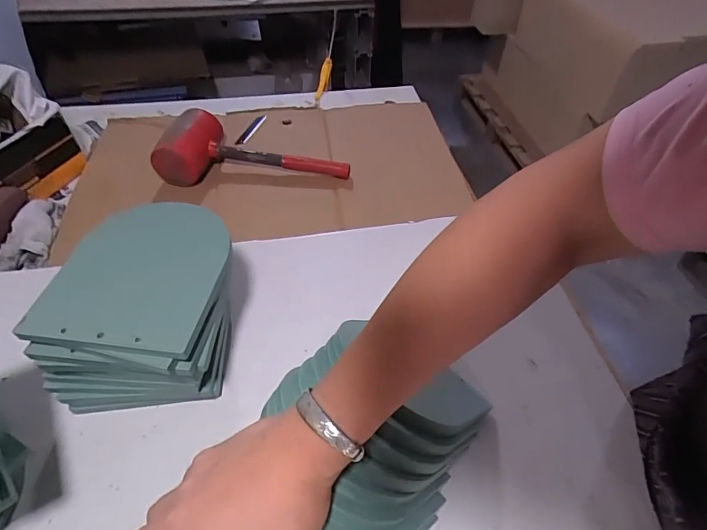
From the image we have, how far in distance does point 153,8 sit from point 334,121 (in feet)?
3.128

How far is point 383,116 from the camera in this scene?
942mm

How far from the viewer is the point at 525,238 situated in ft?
0.794

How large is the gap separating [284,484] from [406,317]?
12.3cm

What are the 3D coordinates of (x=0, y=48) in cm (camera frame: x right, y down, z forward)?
(-100.9, -62.1, 129.4)

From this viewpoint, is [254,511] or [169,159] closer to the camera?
[254,511]

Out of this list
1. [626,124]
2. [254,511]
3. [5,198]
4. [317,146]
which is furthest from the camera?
[317,146]

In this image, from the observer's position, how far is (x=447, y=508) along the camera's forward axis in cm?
39.0

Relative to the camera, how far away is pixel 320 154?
0.967 meters

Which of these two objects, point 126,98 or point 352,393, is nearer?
point 352,393

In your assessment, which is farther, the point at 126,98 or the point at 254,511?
the point at 126,98

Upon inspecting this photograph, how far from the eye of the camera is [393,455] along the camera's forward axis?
1.036ft

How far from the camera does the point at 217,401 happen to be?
1.547 ft

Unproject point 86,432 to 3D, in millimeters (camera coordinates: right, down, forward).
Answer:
(-269, 170, 452)

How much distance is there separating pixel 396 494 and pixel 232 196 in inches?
22.69

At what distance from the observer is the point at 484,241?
0.246 metres

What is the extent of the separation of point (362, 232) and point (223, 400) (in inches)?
11.67

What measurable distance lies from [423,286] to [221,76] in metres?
2.032

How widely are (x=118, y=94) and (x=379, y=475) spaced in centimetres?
174.1

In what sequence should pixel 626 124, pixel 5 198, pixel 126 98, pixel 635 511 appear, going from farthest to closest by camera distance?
pixel 126 98 > pixel 5 198 > pixel 635 511 > pixel 626 124

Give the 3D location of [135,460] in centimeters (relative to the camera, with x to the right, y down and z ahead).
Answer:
(-21.1, 19.0, 43.1)

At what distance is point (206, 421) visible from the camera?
1.498ft

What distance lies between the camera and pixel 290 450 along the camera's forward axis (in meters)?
0.262
